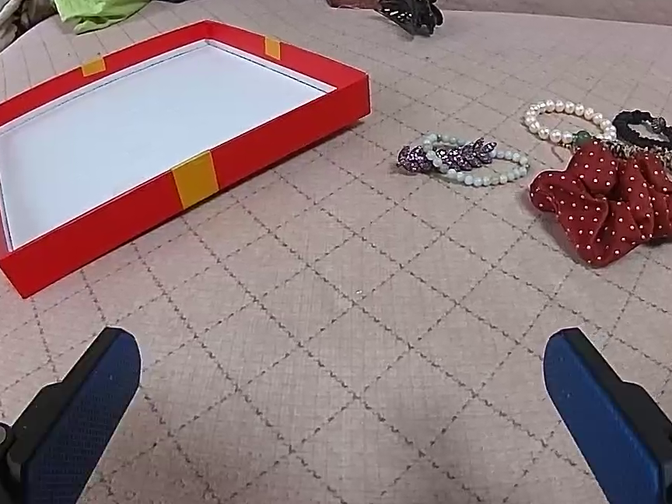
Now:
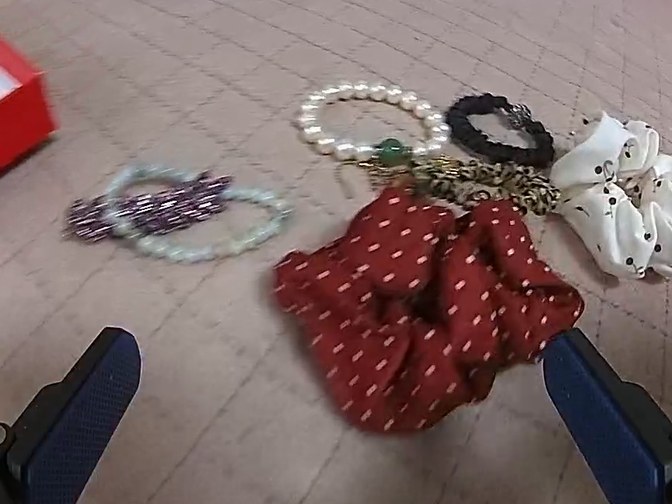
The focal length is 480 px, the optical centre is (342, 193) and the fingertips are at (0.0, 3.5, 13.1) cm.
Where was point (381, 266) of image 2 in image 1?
[590, 176]
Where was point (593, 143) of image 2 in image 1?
out of view
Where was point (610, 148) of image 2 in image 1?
out of view
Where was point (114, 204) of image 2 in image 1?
[431, 149]
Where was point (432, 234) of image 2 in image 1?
[614, 161]
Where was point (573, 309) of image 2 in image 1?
out of view
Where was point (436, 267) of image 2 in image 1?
[618, 176]
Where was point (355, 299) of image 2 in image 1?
[578, 191]
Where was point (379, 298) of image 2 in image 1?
[590, 192]
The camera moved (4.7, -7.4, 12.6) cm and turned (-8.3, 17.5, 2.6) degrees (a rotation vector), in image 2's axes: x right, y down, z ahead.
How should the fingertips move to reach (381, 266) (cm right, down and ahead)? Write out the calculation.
Match in image 1: (590, 176)
Lens distortion: significant, but it mostly cancels in the depth
Corrected for the turn = (590, 176) rotated by (8.3, -17.5, -2.6) degrees = (425, 103)
Parallax in y = 103 - 266 = -163 px
Pixels from centre = 103 - 193 = -90 px
Depth = (focal length · move down - pixels from centre · move ahead) / parallax = (480 · (-7.4) - (-90) · 12.6) / (-163) = (-3552 - (-1134)) / (-163) = -2418 / (-163) = 14.8 cm
Right of the camera = (x - centre x) · depth / focal length = (381 - 342) · 14.8 / 480 = 1.2 cm
Down from the camera = (y - centre y) · depth / focal length = (266 - 193) · 14.8 / 480 = 2.3 cm
From the fingertips = (right, down, depth) - fingertips = (1.2, 2.3, 14.8) - (0.0, 3.5, 13.1) = (1.2, -1.2, 1.7) cm
Is that point where the fingertips would close? no
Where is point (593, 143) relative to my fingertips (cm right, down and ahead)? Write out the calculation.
Match in image 1: out of view, so can't triangulate
Estimated depth ≈ 18.4 cm
Right of the camera ≈ 10.7 cm
Down from the camera ≈ -2.2 cm
From the fingertips = (right, down, depth) - fingertips = (10.7, -2.2, 18.4) - (0.0, 3.5, 13.1) = (10.7, -5.7, 5.3) cm
Is that point where the fingertips would close? no
